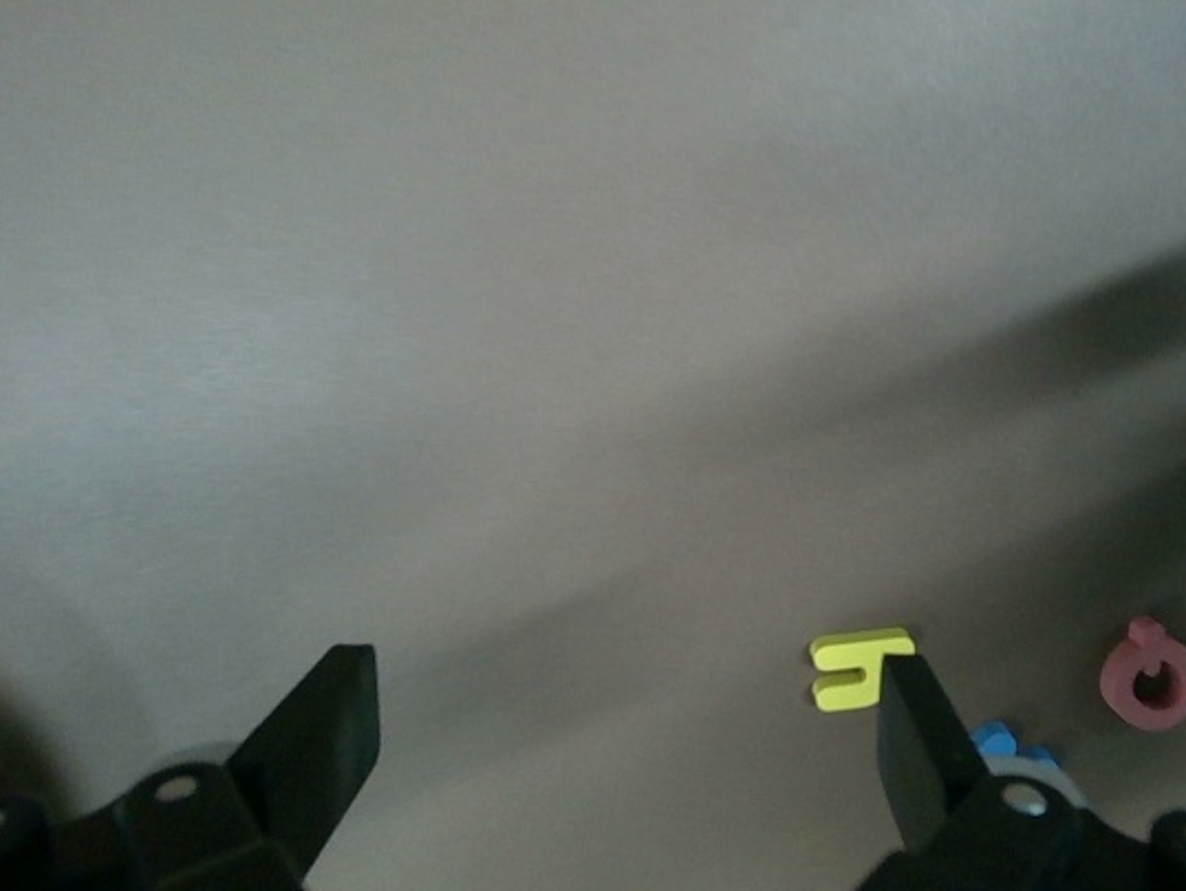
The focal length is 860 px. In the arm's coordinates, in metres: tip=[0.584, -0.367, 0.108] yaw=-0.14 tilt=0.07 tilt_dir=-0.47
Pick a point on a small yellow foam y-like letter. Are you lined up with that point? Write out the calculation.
Small yellow foam y-like letter: at (849, 658)
Spot straight below the gripper: (628, 524)
Gap right in the image ≈ 0.071 m
Gap up in the image ≈ -0.047 m
Image right, in the arm's axes = (cos(yaw), sin(yaw)) = (cos(-0.14), sin(-0.14)) = (0.990, -0.140)
Image up, in the arm's axes = (-sin(yaw), cos(yaw)) = (0.140, 0.990)
Move = gap right × image right + gap up × image up = 0.071 × (0.990, -0.140) + (-0.047) × (0.140, 0.990) = (0.064, -0.056) m
Goal = tip + move = (0.584, -0.367) + (0.064, -0.056) = (0.648, -0.423) m
Length of the move = √(0.064² + (-0.056)²) = 0.085 m
Lined up (within 0.02 m)? 0.085 ≥ 0.02, so no
